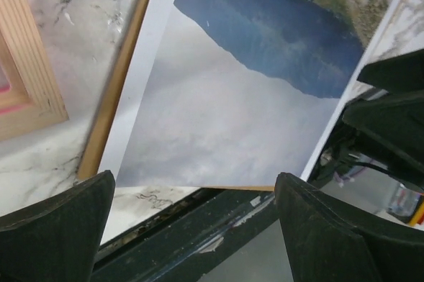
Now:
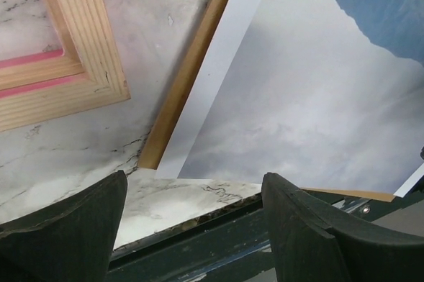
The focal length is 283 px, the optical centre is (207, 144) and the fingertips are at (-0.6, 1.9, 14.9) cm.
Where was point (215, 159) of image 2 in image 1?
[144, 167]
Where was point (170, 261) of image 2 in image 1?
[115, 276]
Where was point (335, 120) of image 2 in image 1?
[235, 127]
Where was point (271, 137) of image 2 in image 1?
[187, 145]
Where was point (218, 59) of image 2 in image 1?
[135, 85]
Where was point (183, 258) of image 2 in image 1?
[128, 271]
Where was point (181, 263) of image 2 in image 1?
[126, 277]
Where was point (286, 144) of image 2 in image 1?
[200, 150]
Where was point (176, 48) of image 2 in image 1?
[101, 80]
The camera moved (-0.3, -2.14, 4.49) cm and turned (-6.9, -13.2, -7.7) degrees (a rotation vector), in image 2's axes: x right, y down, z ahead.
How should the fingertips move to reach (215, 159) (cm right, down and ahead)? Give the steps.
Same point in image 1: (144, 167)
Lens distortion: small
Corrected for the turn = (144, 167) rotated by (6.9, 13.2, 7.7) degrees = (210, 129)
Shift in y = 129 - 159 = -30 px
Pixels from centre = 129 - 144 = -15 px
Depth = (focal length * move down - pixels from centre * move ahead) / shift = (283 * (-2.14) - (-15) * 4.49) / (-30) = (-605.62 - (-67.35)) / (-30) = -538.27 / (-30) = 17.9 cm
Right of the camera = (x - centre x) * depth / focal length = (215 - 207) * 17.9 / 283 = 0.5 cm
Down from the camera = (y - centre y) * depth / focal length = (159 - 144) * 17.9 / 283 = 0.9 cm
From the fingertips = (right, down, depth) - fingertips = (0.5, 0.9, 17.9) - (-0.6, 1.9, 14.9) = (1.1, -1.0, 3.0) cm
Between the fingers? no
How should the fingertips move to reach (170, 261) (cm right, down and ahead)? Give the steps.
Same point in image 1: (115, 276)
Lens distortion: small
Corrected for the turn = (115, 276) rotated by (6.9, 13.2, 7.7) degrees = (173, 223)
Shift in y = 223 - 261 = -38 px
Pixels from centre = 223 - 144 = 79 px
Depth = (focal length * move down - pixels from centre * move ahead) / shift = (283 * (-2.14) - 79 * 4.49) / (-38) = (-605.62 - 354.71) / (-38) = -960.33 / (-38) = 25.3 cm
Right of the camera = (x - centre x) * depth / focal length = (170 - 207) * 25.3 / 283 = -3.3 cm
Down from the camera = (y - centre y) * depth / focal length = (261 - 144) * 25.3 / 283 = 10.5 cm
From the fingertips = (right, down, depth) - fingertips = (-3.3, 10.5, 25.3) - (-0.6, 1.9, 14.9) = (-2.7, 8.6, 10.4) cm
Between the fingers? no
